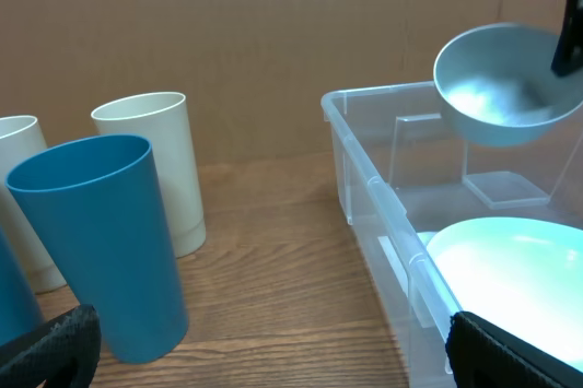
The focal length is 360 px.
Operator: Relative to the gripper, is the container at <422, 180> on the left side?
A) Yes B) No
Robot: B
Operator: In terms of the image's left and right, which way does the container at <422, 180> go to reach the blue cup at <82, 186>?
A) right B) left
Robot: B
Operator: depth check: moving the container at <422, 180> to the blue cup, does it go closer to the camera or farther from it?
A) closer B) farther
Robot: A
